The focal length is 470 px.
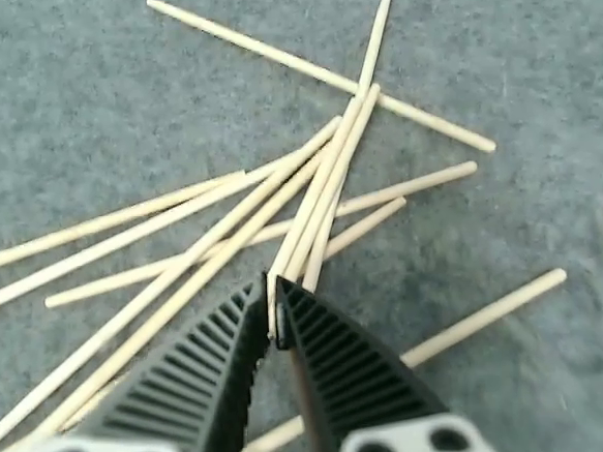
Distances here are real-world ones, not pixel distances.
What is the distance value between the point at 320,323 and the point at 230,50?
14.2 centimetres

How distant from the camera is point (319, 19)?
0.707 ft

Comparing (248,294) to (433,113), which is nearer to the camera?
(248,294)

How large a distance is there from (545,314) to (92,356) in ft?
0.52

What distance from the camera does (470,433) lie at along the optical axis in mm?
75

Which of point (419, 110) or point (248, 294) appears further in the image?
point (419, 110)

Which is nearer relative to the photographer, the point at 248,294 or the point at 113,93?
the point at 248,294

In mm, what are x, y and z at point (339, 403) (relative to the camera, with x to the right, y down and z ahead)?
(7, 32, 84)

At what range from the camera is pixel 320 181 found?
0.581ft

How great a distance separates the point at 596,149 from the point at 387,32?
9.9cm

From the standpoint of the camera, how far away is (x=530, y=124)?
0.629 ft

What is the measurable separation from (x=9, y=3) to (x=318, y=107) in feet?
0.50

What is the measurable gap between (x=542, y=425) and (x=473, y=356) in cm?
3.1

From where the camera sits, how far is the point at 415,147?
186 mm

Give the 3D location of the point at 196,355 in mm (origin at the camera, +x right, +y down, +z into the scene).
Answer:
(-22, 27, 98)

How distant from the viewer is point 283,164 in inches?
7.06

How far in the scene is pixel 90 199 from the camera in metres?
0.18

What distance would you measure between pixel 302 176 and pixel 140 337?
0.08 m

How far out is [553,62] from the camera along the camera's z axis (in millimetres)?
203

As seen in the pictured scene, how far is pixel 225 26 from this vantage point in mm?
211

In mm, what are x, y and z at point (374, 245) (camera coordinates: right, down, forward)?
(27, 7, 173)
